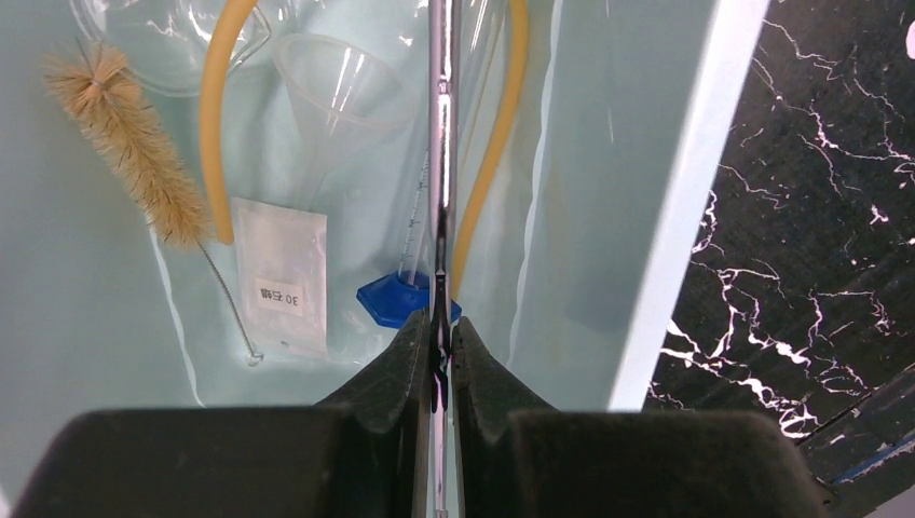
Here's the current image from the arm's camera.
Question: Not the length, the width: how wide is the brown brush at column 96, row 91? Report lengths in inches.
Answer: ~1.1 in

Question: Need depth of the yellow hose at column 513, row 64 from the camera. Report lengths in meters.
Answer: ~0.217 m

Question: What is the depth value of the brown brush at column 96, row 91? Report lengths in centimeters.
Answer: ~16.3 cm

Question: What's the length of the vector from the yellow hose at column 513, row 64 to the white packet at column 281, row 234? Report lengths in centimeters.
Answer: ~14.6 cm

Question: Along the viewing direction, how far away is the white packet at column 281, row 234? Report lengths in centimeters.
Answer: ~24.9 cm

